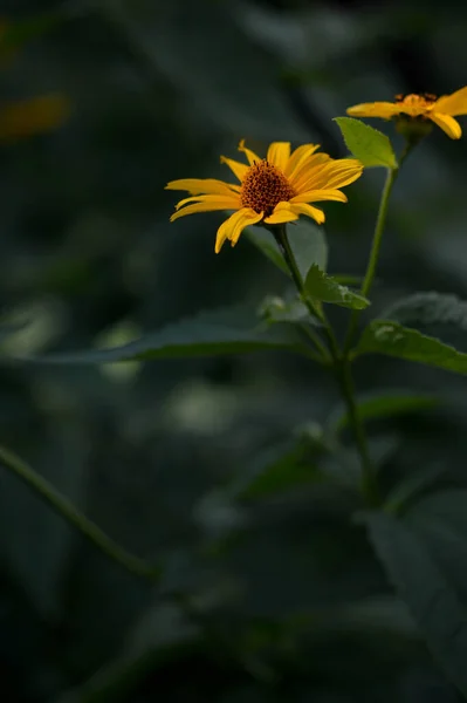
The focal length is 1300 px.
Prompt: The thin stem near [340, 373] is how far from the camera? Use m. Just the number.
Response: 0.458

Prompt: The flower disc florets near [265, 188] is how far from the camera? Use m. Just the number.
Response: 0.415

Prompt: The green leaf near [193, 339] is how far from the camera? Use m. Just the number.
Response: 0.449

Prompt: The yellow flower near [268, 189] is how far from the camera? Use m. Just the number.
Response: 0.415

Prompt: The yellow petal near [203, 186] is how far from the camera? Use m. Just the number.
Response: 0.420

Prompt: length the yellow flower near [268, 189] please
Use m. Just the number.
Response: 0.062

